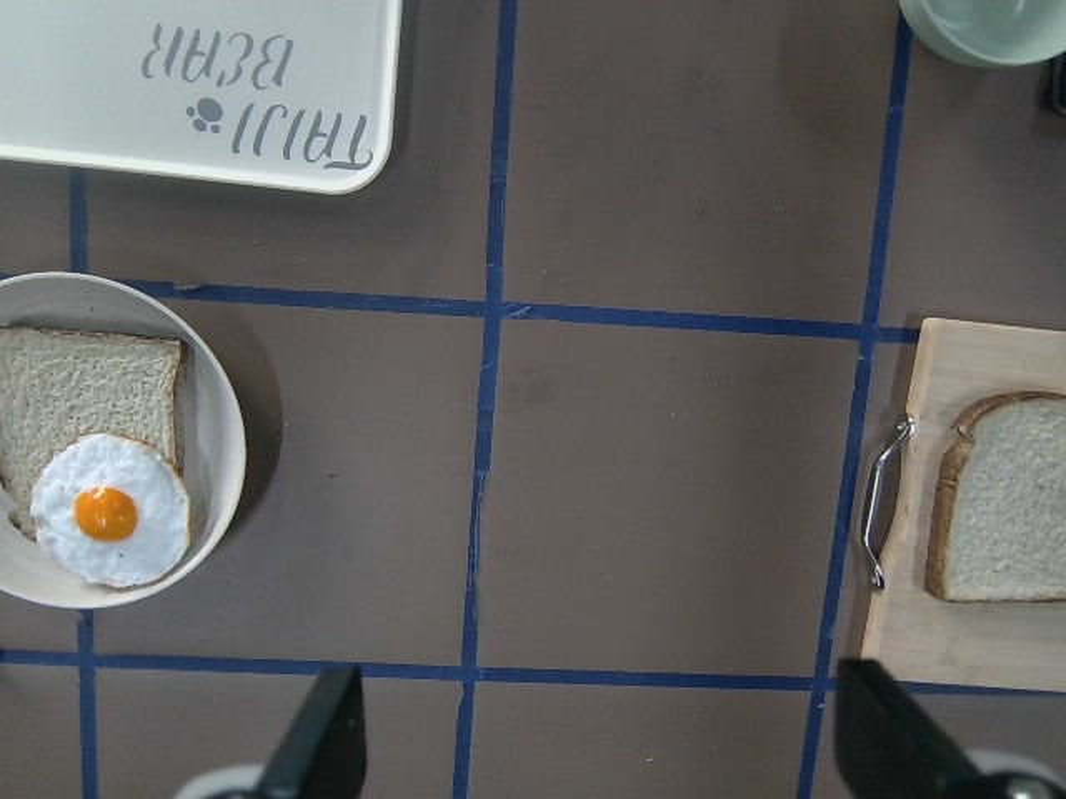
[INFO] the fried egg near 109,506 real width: 9.2 centimetres
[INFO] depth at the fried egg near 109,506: 44.8 centimetres
